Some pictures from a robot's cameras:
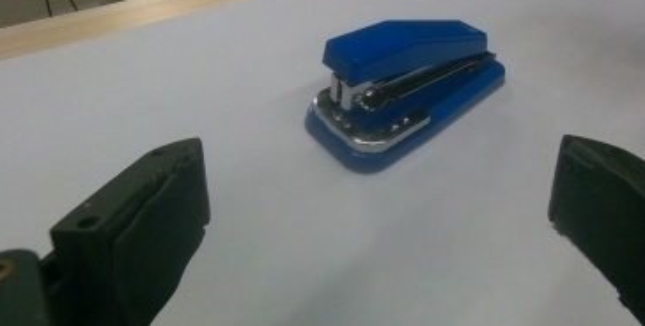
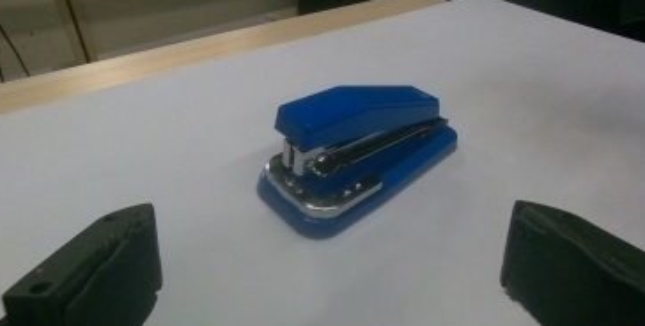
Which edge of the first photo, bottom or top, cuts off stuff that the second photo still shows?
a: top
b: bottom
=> a
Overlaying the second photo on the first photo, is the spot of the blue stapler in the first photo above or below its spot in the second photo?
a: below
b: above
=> b
